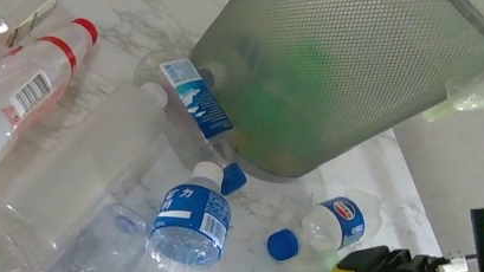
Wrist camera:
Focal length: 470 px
What is the distance between the camera and the red cap at (83,21)? Round it. 0.45 metres
Tell me if the blue cap at (283,246) is wider than 0.02 metres. Yep
